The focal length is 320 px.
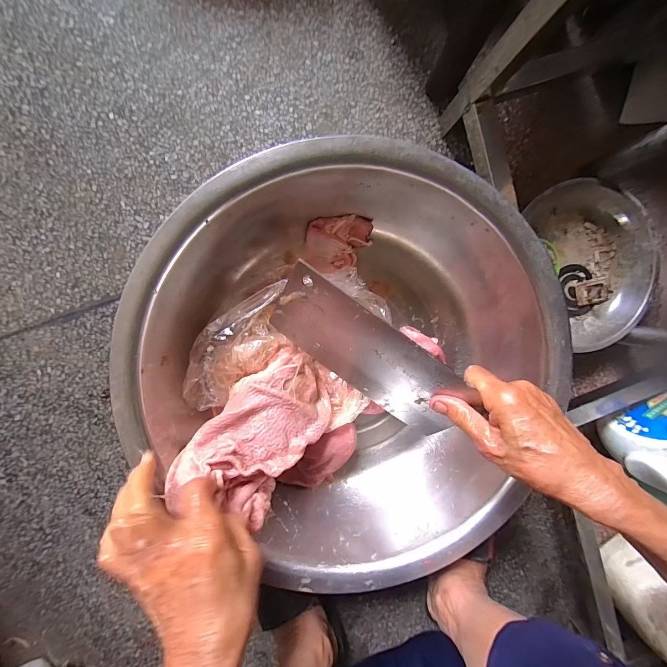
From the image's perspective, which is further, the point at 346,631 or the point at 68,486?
the point at 346,631

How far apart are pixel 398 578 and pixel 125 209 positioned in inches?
20.42

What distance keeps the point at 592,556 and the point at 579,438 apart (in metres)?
0.326

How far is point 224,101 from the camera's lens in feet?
1.229

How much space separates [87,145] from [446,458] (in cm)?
57.8

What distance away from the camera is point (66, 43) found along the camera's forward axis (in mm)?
355

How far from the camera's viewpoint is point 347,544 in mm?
362

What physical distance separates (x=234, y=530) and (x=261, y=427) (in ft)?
0.308

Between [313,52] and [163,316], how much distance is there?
0.355m

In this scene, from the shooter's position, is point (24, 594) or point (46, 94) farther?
point (24, 594)

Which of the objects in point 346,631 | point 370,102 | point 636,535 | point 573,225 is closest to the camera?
point 636,535

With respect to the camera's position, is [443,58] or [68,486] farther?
[68,486]

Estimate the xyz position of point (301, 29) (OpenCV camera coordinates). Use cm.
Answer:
(-3.7, -35.7, 37.4)

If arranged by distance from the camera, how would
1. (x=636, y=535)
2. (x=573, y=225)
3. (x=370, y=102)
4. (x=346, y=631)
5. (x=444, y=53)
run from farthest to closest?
1. (x=346, y=631)
2. (x=573, y=225)
3. (x=370, y=102)
4. (x=444, y=53)
5. (x=636, y=535)

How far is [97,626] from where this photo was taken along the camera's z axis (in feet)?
1.457

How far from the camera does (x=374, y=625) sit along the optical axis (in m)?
0.490

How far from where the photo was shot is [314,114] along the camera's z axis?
0.386 m

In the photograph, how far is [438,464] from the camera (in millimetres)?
415

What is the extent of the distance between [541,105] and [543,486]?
46.3 cm

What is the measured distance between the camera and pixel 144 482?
0.249 m

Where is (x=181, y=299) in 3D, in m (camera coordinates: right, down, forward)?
(-0.154, -0.034, 0.321)

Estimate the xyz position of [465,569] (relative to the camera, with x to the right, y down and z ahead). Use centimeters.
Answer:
(16.1, 28.7, 38.7)

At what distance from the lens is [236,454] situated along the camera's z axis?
0.323 m
